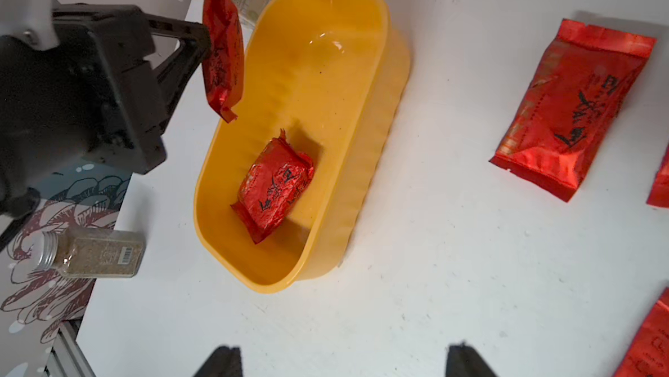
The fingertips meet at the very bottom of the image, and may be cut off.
Relative move from jaws to the red foil tea bag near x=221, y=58? Answer in inches. Answer in a sentence. Answer: Move the gripper 3.3 inches left, 0.9 inches up and 7.7 inches forward.
If the gripper were to line up with the yellow storage box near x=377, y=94, would it shift left or right? Tell me briefly. Answer: Hmm, right.
